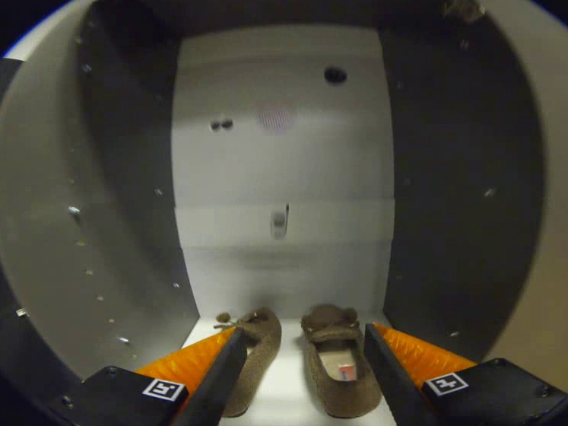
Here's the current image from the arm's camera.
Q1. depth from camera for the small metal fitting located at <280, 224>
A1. 36 centimetres.

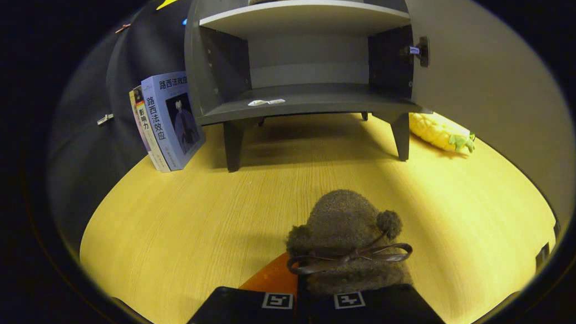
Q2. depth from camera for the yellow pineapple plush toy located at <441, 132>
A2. 29 centimetres.

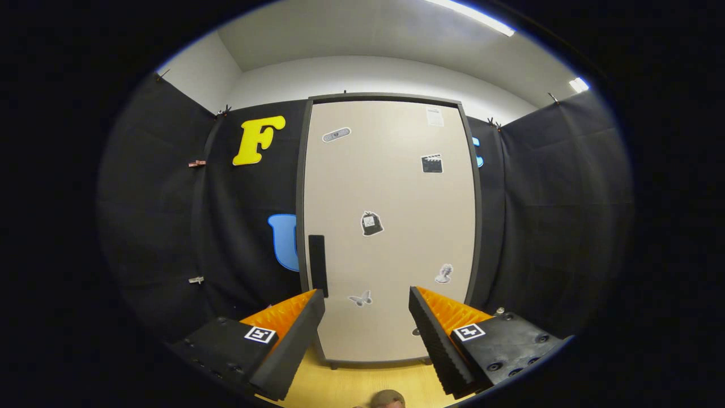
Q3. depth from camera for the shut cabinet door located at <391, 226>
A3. 38 centimetres.

